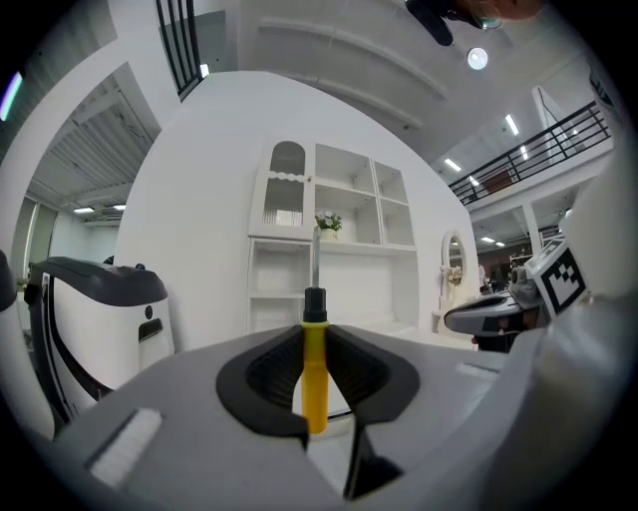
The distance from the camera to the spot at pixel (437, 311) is 1.118 m.
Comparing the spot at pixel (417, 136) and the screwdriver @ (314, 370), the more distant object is the spot at pixel (417, 136).
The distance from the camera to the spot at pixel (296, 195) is 0.698 m.
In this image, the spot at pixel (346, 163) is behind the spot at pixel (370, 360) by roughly 0.905 m.
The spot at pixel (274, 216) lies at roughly 0.652 m from the camera.
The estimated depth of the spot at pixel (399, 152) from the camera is 1.438 m.
